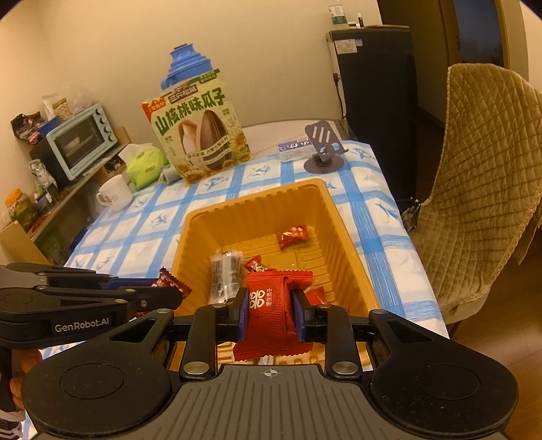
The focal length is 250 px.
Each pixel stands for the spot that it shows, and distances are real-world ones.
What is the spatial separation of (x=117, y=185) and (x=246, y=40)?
882mm

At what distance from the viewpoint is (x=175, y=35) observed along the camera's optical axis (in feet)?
2.966

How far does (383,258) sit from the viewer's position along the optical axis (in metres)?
0.312

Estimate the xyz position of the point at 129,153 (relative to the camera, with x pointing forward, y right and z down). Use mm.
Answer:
(696, -450, -258)

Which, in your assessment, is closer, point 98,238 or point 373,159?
point 373,159

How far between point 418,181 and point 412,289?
1.716m

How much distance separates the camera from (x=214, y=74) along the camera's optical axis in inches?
18.98

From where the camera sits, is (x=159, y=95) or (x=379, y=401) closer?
(x=379, y=401)

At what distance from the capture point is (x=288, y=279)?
145mm

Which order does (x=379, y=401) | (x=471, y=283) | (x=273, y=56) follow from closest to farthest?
1. (x=379, y=401)
2. (x=471, y=283)
3. (x=273, y=56)

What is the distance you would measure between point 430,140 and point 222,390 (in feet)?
8.782

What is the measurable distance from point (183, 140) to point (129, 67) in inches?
39.45

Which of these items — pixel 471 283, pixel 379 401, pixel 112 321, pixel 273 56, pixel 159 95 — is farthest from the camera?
pixel 273 56

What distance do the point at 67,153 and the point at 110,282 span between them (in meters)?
1.290

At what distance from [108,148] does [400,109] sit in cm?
152.9

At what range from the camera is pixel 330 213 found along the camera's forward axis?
12.08 inches

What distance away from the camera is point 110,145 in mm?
1252

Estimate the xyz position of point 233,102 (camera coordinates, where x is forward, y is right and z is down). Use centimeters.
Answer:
(115.2, -18.2, -66.3)

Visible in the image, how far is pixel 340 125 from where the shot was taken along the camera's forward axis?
69.0 cm

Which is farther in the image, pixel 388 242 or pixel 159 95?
pixel 159 95

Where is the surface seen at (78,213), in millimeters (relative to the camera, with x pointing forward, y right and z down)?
(1301, -1240, -137)

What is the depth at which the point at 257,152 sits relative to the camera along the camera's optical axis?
67.1 cm

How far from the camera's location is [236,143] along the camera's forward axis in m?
0.606
